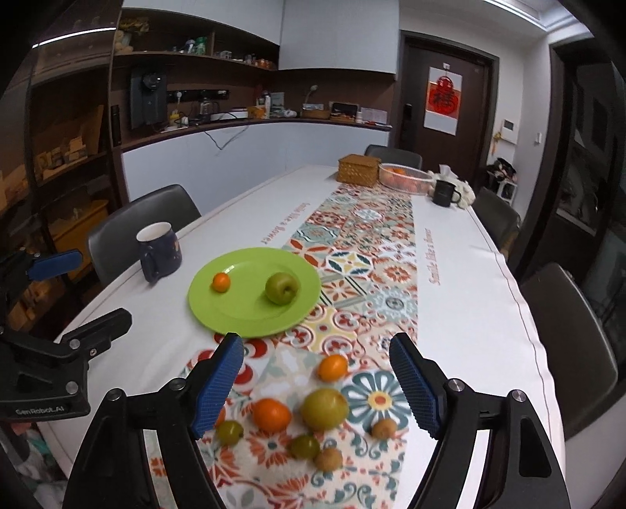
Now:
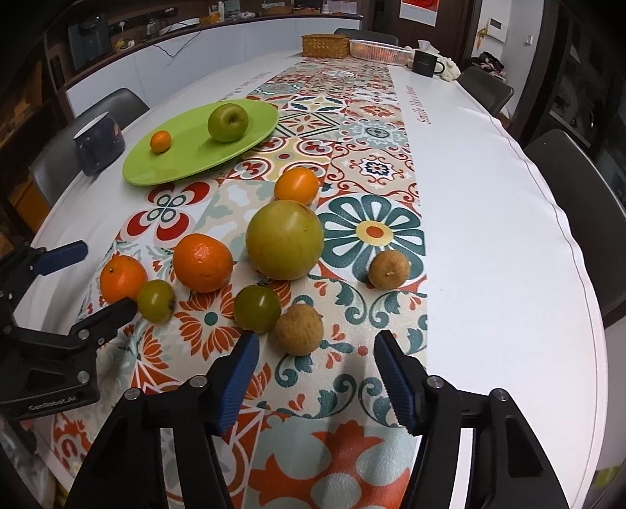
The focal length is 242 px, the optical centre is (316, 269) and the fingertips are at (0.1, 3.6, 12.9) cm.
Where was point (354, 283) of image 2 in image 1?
[362, 433]
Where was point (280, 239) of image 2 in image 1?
[325, 413]
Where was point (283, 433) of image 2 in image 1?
out of view
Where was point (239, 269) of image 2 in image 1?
[292, 417]
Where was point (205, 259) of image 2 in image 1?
[277, 417]
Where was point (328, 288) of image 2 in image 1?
[346, 435]
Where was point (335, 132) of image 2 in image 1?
[362, 305]
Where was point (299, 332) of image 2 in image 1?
[331, 463]
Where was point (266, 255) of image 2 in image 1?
[315, 420]
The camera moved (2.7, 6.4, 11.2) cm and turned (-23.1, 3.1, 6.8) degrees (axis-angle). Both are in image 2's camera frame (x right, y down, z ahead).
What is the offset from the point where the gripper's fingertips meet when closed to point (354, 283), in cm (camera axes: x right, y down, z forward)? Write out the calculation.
Match in image 1: (362, 433)
Lens distortion: too large to triangulate
Estimated depth ≈ 16.1 cm
Right of the camera = (x − centre x) × depth / focal length = (354 − 316) × 16.1 / 242 = 2.5 cm
Down from the camera = (y − centre y) × depth / focal length = (283 − 269) × 16.1 / 242 = 0.9 cm
From the fingertips = (right, down, depth) − fingertips = (2.5, 0.9, 16.1) − (0.1, 3.6, 12.9) = (2.4, -2.7, 3.2) cm
Would closing now pinch that exact spot? no
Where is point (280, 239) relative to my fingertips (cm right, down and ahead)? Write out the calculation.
Match in image 1: (325, 413)
Lens distortion: too large to triangulate
Estimated depth ≈ 13.0 cm
Right of the camera = (x − centre x) × depth / focal length = (280 − 316) × 13.0 / 242 = -1.9 cm
Down from the camera = (y − centre y) × depth / focal length = (239 − 269) × 13.0 / 242 = -1.6 cm
From the fingertips = (right, down, depth) − fingertips = (-1.9, -1.6, 13.0) − (0.1, 3.6, 12.9) = (-2.0, -5.2, 0.1) cm
Would closing now pinch that exact spot? no
